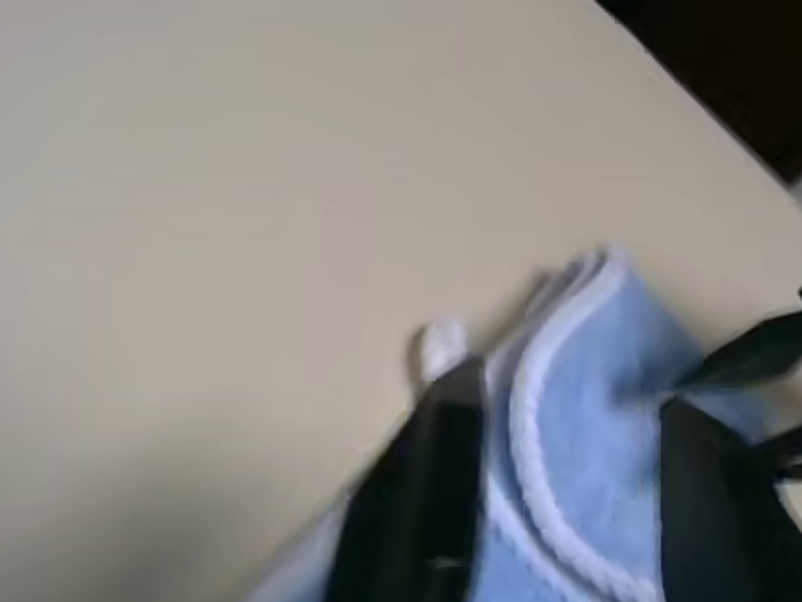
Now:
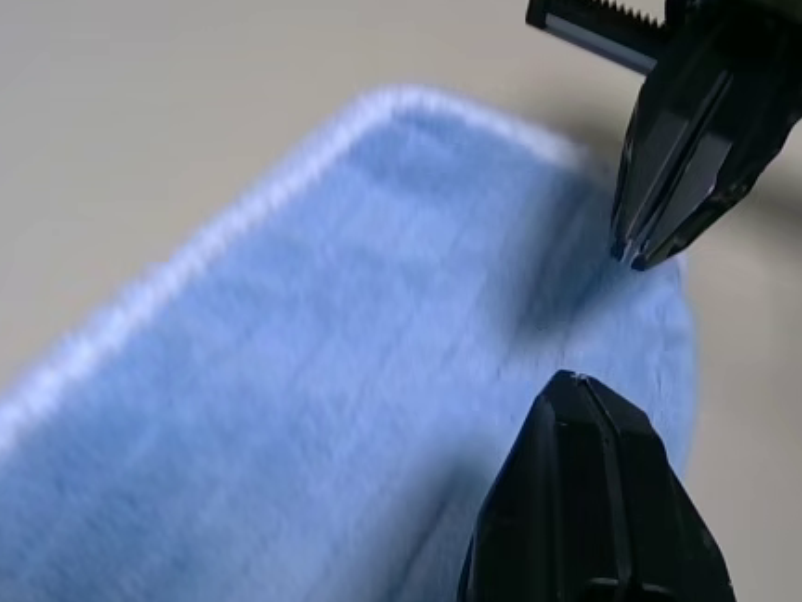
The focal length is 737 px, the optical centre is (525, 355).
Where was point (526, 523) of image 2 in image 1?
on the gripper
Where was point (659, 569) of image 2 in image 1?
on the gripper
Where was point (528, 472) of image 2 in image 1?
on the gripper
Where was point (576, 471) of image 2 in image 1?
on the gripper
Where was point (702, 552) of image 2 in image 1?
on the gripper
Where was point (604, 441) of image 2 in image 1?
on the gripper
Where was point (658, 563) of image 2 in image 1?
on the gripper
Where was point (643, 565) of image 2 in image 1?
on the gripper
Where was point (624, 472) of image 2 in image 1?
on the gripper
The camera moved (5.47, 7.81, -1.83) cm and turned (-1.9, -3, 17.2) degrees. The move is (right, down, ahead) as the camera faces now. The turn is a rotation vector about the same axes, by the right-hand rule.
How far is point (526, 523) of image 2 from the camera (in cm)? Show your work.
Match in image 1: it moves with the camera, so can't triangulate
Depth by eye ≈ 9.1 cm
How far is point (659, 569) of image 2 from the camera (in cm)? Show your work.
Match in image 1: it moves with the camera, so can't triangulate
Depth by eye ≈ 8.4 cm
